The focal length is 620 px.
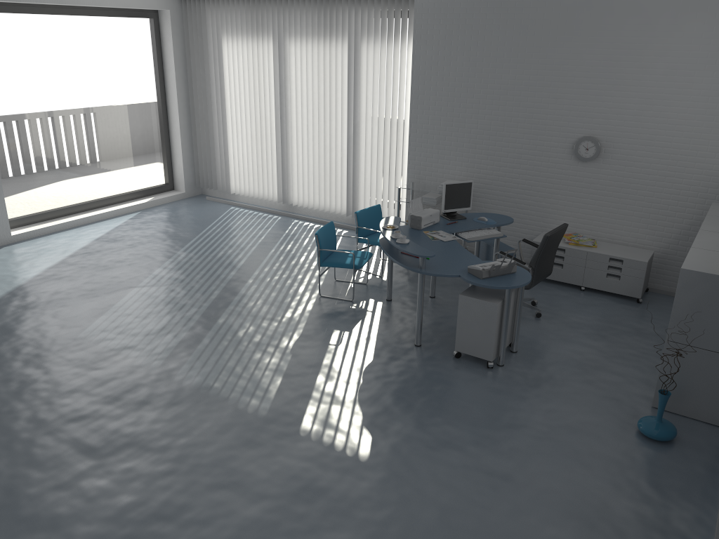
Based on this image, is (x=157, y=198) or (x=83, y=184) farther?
(x=157, y=198)

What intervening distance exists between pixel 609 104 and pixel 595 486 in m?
4.36

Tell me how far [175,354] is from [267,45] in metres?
5.31

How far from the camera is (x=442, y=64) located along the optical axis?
761 cm

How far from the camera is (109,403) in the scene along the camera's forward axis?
15.5ft

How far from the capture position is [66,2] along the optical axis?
8.18 m

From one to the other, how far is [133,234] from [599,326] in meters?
6.15

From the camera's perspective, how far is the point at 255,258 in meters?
7.82

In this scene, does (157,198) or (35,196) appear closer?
(35,196)

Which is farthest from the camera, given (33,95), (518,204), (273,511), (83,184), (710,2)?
(83,184)

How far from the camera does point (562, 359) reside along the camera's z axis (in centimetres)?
549

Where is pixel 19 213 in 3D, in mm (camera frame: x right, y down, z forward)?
(-4682, -778, 8570)

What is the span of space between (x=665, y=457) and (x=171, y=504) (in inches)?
128

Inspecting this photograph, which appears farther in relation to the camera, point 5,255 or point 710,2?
point 5,255

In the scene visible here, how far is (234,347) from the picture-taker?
18.4ft

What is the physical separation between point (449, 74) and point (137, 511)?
5.97 m

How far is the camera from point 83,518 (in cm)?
362

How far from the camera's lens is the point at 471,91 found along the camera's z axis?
24.6 feet

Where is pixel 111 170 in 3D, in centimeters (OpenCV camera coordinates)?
(-385, -154, 966)

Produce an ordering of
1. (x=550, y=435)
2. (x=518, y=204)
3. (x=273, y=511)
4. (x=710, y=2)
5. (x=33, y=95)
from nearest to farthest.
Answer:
1. (x=273, y=511)
2. (x=550, y=435)
3. (x=710, y=2)
4. (x=518, y=204)
5. (x=33, y=95)

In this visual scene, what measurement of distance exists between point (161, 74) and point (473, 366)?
7.37 m

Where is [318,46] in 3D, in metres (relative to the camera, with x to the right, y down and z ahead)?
(-0.56, -3.06, 8.55)

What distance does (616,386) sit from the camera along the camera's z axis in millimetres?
5086
